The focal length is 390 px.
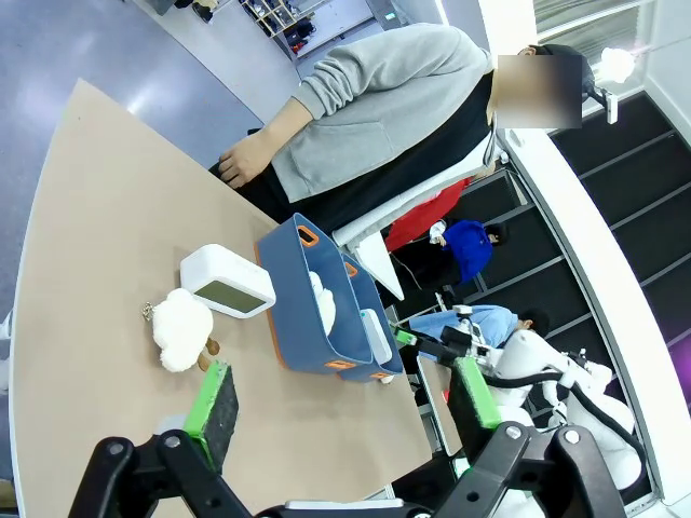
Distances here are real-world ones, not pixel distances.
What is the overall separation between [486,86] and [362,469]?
36.10 inches

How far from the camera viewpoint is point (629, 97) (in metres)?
4.14

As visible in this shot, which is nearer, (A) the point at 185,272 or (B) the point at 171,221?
(A) the point at 185,272

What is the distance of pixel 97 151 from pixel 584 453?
1.747 ft

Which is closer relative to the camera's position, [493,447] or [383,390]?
[493,447]

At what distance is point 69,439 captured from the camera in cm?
24.7

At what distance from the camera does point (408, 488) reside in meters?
1.93

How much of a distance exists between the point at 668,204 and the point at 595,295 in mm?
1533

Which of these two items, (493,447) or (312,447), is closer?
(493,447)

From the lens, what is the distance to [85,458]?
9.92 inches

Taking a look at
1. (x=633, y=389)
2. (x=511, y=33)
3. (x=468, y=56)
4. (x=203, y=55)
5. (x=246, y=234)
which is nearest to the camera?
(x=246, y=234)

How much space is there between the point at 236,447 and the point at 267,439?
2.59 inches

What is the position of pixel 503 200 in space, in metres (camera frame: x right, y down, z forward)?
(2.178, -0.888, 5.038)

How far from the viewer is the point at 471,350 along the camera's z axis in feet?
2.75

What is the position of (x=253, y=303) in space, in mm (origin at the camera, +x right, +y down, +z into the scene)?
(-127, 54, 528)

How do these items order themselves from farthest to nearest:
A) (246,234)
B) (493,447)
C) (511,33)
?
(511,33), (246,234), (493,447)

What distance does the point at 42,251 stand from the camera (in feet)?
0.96

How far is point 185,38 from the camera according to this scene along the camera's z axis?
8.288 feet

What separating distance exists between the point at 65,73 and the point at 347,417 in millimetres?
1916

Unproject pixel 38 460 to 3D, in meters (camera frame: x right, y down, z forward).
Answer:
(-0.240, 0.153, 0.209)

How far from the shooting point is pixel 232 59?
10.641 ft

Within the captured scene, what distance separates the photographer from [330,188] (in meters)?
0.92

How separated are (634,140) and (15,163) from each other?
5.96 meters
